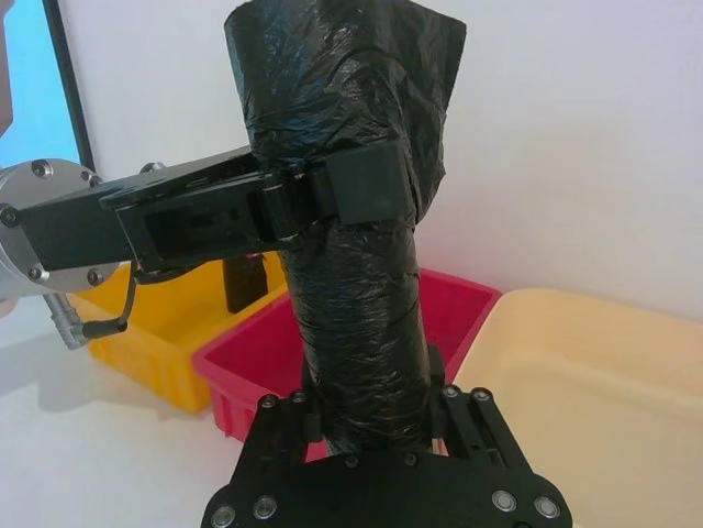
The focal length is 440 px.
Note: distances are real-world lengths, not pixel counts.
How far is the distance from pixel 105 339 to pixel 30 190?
25.8 cm

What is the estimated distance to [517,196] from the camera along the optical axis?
17.32 inches

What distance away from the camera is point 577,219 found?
419mm

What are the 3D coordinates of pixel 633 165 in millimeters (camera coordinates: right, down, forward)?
(248, -86, 379)

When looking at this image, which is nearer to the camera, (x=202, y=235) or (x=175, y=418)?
(x=202, y=235)

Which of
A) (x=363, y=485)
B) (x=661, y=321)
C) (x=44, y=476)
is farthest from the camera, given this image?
(x=661, y=321)

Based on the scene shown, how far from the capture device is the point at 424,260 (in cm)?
52.3

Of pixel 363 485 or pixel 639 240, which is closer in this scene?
pixel 363 485

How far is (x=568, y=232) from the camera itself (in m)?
0.427

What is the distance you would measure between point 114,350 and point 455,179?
1.234 ft

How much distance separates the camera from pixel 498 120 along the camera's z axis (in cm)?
42.4

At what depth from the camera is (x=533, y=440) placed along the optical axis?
0.350 m

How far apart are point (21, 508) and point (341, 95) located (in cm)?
35.7

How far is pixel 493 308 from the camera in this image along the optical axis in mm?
387

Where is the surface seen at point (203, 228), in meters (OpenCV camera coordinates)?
(-0.038, -0.009, 0.111)

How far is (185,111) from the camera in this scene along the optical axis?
0.655 meters

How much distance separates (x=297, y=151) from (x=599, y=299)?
42.0 cm

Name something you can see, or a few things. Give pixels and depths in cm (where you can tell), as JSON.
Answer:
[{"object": "yellow bin", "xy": [165, 341]}, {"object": "red bin", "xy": [468, 304], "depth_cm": 43.7}, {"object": "cream tray", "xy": [592, 375], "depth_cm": 41.4}, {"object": "garbage bag", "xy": [357, 275], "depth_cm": 12.0}]
